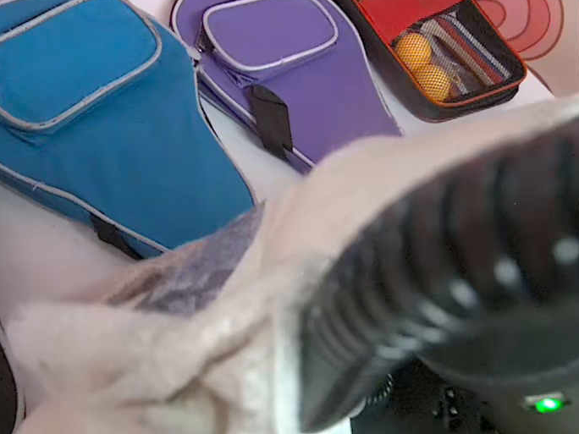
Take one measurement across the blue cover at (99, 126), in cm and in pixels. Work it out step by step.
True size ≈ 17.4 cm
Endpoints: (45, 205), (166, 29)
Size in pixels = √((166 - 45)² + (205 - 29)²) = 214 px
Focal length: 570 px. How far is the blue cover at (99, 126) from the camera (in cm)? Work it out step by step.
Distance = focal length · true size / size in pixels = 570 · 17.4 / 214 = 46.3 cm
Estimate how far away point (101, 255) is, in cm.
42.8
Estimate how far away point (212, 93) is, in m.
0.532
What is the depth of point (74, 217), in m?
0.431
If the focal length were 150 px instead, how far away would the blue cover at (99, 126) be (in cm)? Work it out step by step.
Distance = focal length · true size / size in pixels = 150 · 17.4 / 214 = 12.2 cm
